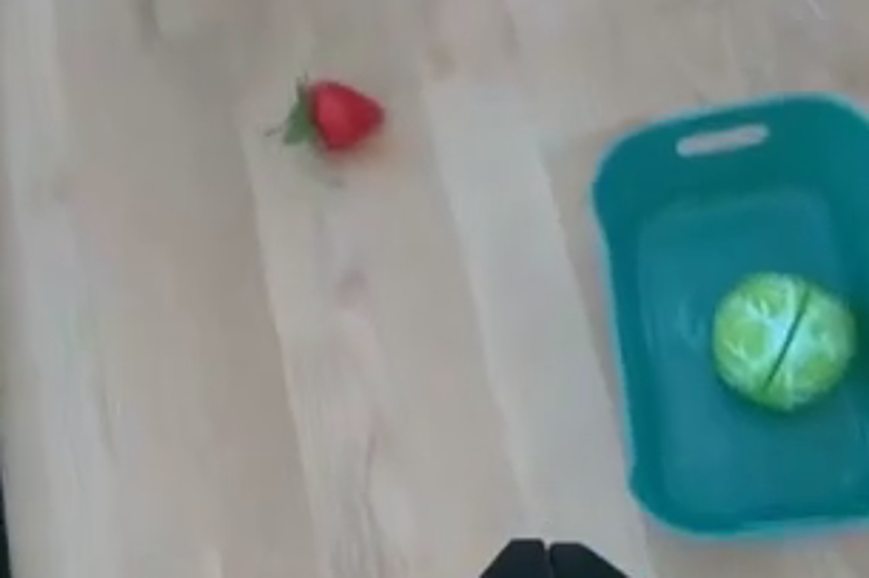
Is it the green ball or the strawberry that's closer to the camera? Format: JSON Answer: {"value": "green ball"}
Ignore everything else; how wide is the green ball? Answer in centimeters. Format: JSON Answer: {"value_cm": 4.9}
